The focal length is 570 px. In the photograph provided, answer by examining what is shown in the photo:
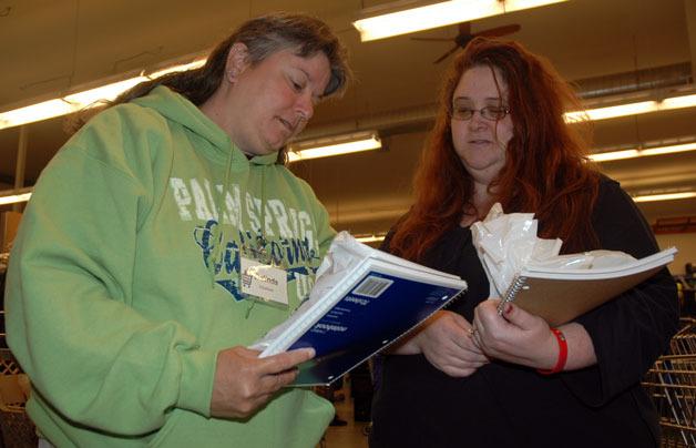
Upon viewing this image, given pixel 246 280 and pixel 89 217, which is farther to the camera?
pixel 246 280

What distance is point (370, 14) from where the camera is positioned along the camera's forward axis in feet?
13.7

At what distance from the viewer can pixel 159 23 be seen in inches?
260

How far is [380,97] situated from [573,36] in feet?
9.33

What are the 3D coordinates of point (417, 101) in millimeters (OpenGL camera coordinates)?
(1070, 1891, -8766)

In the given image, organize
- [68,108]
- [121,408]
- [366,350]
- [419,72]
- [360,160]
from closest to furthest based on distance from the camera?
[121,408]
[366,350]
[68,108]
[419,72]
[360,160]

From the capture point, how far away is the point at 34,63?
7.60 metres

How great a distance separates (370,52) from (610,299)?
6.51 meters

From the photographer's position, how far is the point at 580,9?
20.7 ft

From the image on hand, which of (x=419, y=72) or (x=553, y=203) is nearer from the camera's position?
(x=553, y=203)

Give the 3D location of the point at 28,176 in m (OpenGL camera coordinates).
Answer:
(-6.76, 1.00, -12.01)

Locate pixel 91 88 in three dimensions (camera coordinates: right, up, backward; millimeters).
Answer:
(-2290, 1212, -5066)

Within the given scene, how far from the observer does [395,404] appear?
1431 mm

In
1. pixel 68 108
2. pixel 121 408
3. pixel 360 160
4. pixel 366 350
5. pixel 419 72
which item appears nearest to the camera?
pixel 121 408

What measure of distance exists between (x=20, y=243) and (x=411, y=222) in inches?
40.7

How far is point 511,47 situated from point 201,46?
19.4 ft

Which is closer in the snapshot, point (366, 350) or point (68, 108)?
point (366, 350)

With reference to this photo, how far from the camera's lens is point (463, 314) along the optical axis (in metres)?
1.42

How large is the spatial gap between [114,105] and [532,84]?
3.69 feet

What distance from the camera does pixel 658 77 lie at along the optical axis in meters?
7.09

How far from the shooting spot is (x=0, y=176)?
39.7ft

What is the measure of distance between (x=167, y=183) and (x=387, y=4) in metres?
3.37

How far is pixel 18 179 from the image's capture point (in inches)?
336
